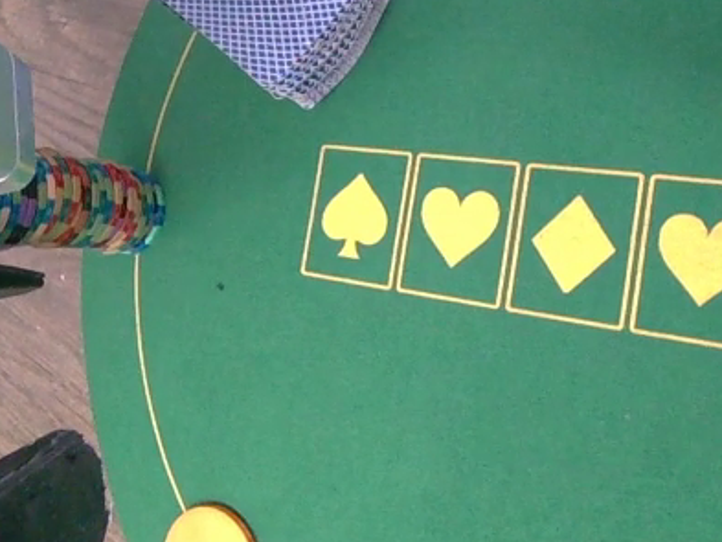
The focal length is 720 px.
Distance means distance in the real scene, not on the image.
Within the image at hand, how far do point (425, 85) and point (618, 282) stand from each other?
0.109m

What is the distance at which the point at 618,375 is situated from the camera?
243 millimetres

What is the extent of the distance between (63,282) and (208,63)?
13.5 cm

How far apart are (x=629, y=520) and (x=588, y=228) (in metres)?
0.100

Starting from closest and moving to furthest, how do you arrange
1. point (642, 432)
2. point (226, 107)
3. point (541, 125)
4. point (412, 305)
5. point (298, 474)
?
1. point (642, 432)
2. point (541, 125)
3. point (412, 305)
4. point (298, 474)
5. point (226, 107)

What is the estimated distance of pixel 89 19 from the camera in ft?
1.255

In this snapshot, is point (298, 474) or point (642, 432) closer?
point (642, 432)

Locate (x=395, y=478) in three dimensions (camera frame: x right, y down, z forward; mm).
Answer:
(14, 80, 282)

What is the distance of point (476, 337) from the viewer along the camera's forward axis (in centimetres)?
26.9

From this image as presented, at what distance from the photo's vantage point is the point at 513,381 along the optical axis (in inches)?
10.30

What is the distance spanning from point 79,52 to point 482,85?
0.229 metres

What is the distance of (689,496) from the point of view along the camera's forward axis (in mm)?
231

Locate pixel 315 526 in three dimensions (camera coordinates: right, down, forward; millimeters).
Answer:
(-18, 102, 298)

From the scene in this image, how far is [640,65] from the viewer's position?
0.244 meters

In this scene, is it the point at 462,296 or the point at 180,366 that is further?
the point at 180,366

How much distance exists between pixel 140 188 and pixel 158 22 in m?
0.087

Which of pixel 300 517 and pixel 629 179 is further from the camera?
pixel 300 517

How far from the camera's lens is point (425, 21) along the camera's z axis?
0.286 metres

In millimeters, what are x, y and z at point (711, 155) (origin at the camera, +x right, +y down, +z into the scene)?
(119, -39, 231)

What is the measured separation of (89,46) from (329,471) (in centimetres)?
25.1

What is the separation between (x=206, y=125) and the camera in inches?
13.26

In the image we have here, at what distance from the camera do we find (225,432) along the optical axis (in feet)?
1.057

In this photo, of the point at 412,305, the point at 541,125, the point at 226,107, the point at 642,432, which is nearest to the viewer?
the point at 642,432
